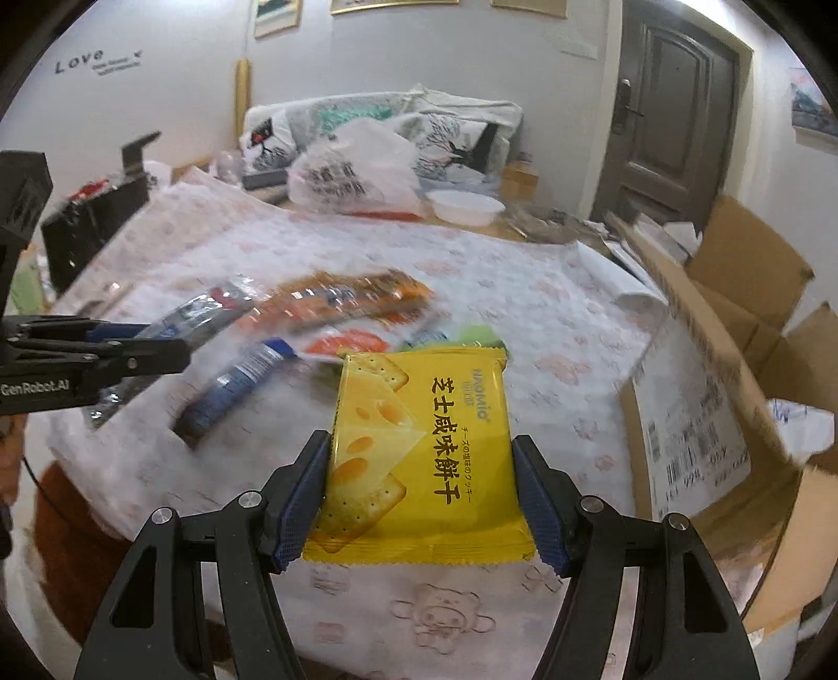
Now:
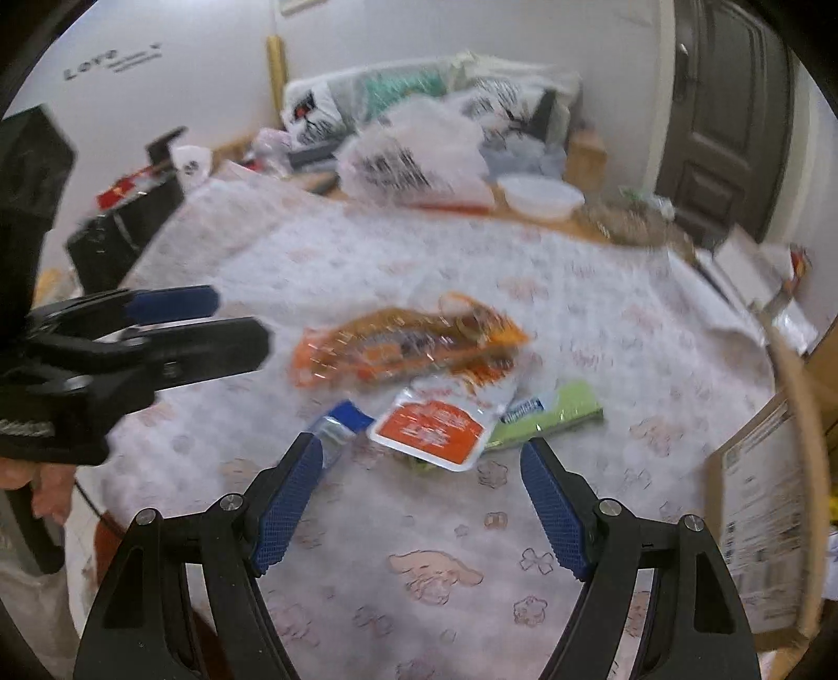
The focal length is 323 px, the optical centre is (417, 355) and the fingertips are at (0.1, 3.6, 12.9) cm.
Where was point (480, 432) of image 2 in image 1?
[388, 348]
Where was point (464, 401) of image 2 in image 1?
[378, 331]
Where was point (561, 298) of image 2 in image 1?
[473, 276]
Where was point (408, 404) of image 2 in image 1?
[331, 336]
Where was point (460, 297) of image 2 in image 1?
[380, 267]
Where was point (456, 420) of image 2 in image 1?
[369, 341]
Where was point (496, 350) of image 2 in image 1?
[408, 305]
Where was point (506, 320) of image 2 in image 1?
[419, 283]
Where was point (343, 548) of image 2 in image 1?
[265, 449]
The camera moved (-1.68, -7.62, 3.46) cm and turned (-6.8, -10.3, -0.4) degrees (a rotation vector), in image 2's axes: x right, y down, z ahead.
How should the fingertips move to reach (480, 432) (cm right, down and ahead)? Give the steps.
Match in image 1: (388, 348)
Lens distortion: small
Corrected for the turn = (388, 348) rotated by (6.8, 10.3, 0.4) degrees = (446, 309)
Parallax in y = 309 - 432 = -123 px
Pixels from centre = 309 - 355 = -46 px
Depth = (focal length × move down - pixels from centre × move ahead) / parallax = (323 × (-7.62) - (-46) × 3.46) / (-123) = (-2461.26 - (-159.16)) / (-123) = -2302.1 / (-123) = 18.7 cm
Right of the camera ≈ 3.7 cm
Down from the camera ≈ 4.6 cm
Offset = (right, down, depth) - fingertips = (3.7, 4.6, 18.7) - (0.1, 3.6, 12.9) = (3.6, 1.0, 5.8) cm
Is that point where the fingertips would close? no
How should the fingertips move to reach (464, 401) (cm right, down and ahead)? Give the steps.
Match in image 1: (378, 331)
Lens distortion: small
Corrected for the turn = (378, 331) rotated by (6.8, 10.3, 0.4) degrees = (436, 292)
Parallax in y = 292 - 401 = -109 px
Pixels from centre = 292 - 355 = -63 px
Depth = (focal length × move down - pixels from centre × move ahead) / parallax = (323 × (-7.62) - (-63) × 3.46) / (-109) = (-2461.26 - (-217.98)) / (-109) = -2243.28 / (-109) = 20.6 cm
Right of the camera = (x - centre x) × depth / focal length = (464 - 417) × 20.6 / 323 = 3.0 cm
Down from the camera = (y - centre y) × depth / focal length = (401 - 355) × 20.6 / 323 = 2.9 cm
Offset = (right, down, depth) - fingertips = (3.0, 2.9, 20.6) - (0.1, 3.6, 12.9) = (2.9, -0.7, 7.7) cm
Is that point where the fingertips would close? no
